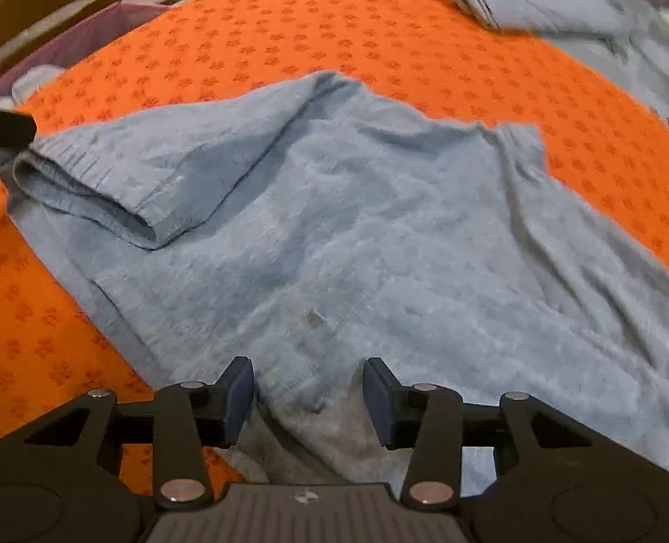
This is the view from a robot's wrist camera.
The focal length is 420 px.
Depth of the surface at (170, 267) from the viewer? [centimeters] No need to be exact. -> 18
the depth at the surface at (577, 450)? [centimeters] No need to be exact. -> 6
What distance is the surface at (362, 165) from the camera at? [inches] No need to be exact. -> 8
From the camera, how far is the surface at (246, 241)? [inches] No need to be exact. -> 7
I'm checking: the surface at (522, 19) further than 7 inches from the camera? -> Yes
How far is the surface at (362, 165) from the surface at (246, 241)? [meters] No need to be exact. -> 0.07
